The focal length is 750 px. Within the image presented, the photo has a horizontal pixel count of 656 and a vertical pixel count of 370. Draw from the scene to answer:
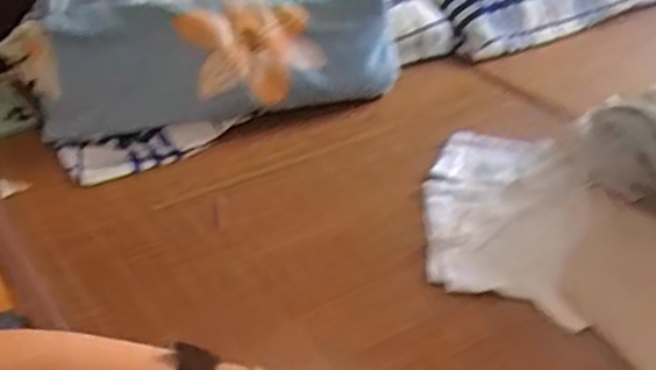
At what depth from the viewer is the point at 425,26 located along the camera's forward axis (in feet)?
3.837

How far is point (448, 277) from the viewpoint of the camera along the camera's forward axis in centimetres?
76.5

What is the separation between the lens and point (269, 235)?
33.14 inches

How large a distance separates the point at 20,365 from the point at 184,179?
533 mm

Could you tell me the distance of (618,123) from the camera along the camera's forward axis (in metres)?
0.846

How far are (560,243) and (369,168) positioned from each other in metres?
0.254

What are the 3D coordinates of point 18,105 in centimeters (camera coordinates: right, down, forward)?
(-42.8, -10.9, 102.3)

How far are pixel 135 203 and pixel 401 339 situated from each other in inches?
14.67

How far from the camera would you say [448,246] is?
31.53 inches

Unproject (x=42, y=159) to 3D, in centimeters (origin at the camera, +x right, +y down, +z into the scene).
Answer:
(-36.6, -3.2, 94.8)

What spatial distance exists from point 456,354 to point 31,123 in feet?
2.157

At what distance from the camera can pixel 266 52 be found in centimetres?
97.1

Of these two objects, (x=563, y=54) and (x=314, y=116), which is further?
(x=563, y=54)

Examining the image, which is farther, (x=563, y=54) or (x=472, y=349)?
(x=563, y=54)

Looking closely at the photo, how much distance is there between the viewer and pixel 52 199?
0.887m

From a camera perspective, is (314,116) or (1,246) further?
(314,116)

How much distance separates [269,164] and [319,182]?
7.2 centimetres

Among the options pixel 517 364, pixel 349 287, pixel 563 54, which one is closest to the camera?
pixel 517 364

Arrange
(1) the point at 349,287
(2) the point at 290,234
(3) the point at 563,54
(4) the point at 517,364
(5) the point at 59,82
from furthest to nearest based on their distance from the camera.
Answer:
(3) the point at 563,54 > (5) the point at 59,82 > (2) the point at 290,234 > (1) the point at 349,287 > (4) the point at 517,364

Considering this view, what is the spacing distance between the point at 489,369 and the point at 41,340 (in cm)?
39.9

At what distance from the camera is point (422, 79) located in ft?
3.656

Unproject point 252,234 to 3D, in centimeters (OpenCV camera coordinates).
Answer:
(-8.5, 5.6, 84.1)

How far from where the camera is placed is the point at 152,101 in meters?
0.981
